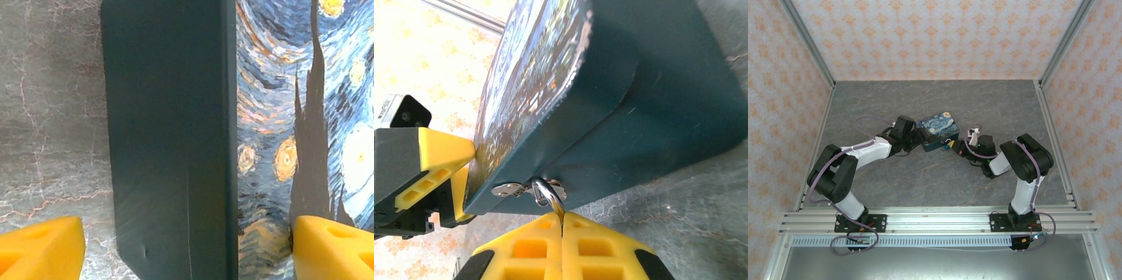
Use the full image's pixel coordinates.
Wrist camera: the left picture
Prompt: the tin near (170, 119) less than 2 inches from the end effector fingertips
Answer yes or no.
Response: yes

